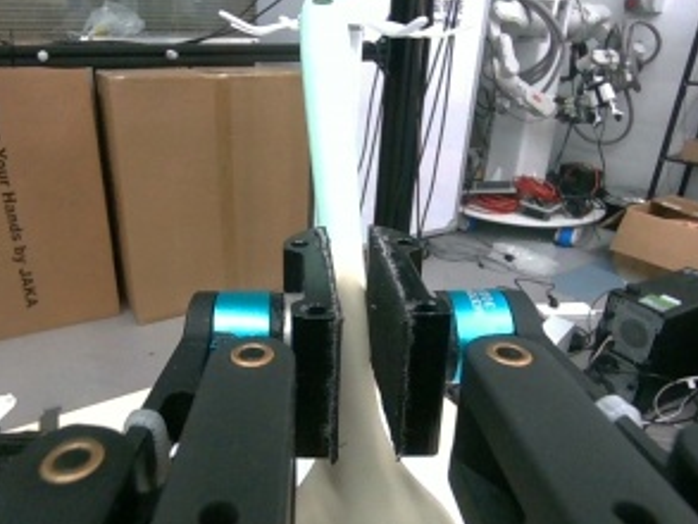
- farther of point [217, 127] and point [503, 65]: point [503, 65]
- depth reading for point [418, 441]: 0.08 m
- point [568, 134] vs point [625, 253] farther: point [568, 134]
